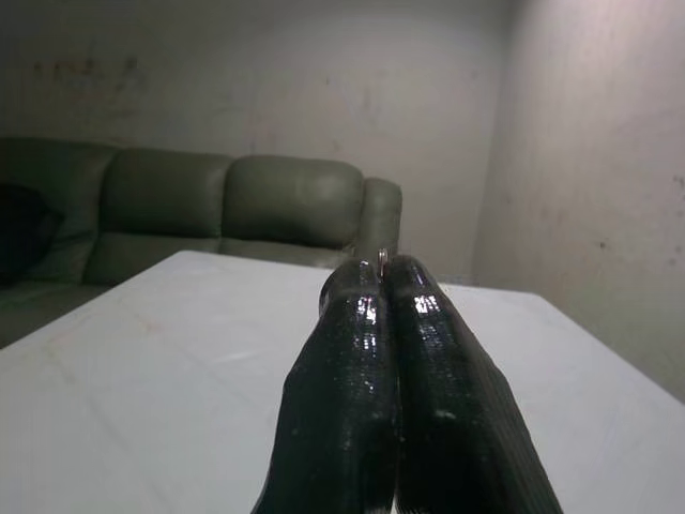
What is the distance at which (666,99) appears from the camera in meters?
0.765

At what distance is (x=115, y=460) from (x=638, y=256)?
2.846 feet

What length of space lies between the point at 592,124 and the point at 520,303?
451 mm

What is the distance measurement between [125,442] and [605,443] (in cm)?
40.5

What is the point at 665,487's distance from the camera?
1.111 feet

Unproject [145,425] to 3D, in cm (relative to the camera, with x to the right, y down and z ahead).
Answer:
(-15.9, 14.0, 34.8)

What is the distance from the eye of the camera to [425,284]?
0.082 m

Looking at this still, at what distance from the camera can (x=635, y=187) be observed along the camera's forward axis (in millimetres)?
814

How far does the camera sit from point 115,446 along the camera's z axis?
1.060 ft

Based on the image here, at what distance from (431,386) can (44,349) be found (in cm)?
50.9

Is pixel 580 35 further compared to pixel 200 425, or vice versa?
pixel 580 35

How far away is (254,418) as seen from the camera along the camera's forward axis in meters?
0.373

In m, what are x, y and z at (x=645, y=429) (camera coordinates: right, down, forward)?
(0.291, 0.172, 0.418)

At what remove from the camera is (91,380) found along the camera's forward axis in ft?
1.318

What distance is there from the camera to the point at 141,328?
1.707 ft

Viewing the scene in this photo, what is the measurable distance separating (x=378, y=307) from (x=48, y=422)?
0.377 meters

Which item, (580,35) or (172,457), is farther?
(580,35)

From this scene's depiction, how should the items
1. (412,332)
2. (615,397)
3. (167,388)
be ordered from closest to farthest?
(412,332) < (167,388) < (615,397)

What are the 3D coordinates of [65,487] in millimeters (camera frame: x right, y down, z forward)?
(-180, 153, 282)

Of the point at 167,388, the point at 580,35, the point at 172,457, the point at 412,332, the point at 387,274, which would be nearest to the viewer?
the point at 412,332

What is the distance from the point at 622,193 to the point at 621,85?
8.58 inches

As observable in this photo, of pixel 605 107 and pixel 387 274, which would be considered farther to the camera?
pixel 605 107

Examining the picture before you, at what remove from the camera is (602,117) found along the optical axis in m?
0.910
